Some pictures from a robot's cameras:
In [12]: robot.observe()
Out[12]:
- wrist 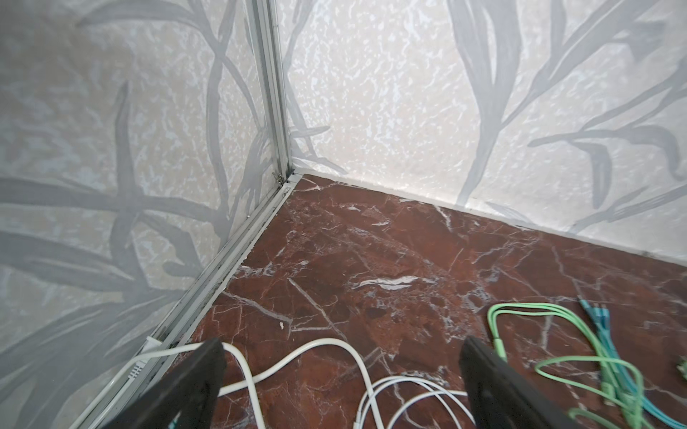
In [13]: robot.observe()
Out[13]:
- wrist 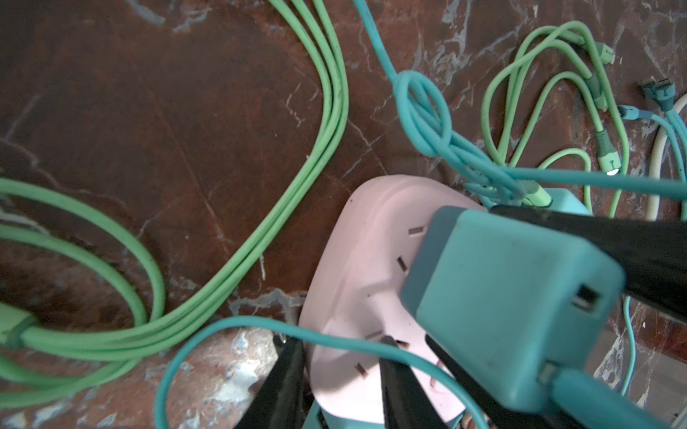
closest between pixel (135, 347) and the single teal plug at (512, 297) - The single teal plug at (512, 297).
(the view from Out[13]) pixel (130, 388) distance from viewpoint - 94 mm.
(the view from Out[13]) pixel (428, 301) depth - 79 mm.
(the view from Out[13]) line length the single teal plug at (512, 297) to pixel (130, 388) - 137 mm.
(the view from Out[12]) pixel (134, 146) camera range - 266 mm.
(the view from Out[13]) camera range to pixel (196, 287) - 98 mm.
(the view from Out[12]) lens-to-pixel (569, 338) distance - 309 mm.
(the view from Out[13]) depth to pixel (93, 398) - 90 mm.
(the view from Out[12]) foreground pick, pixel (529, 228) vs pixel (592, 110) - Pixel (592, 110).
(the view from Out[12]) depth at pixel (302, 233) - 409 mm.
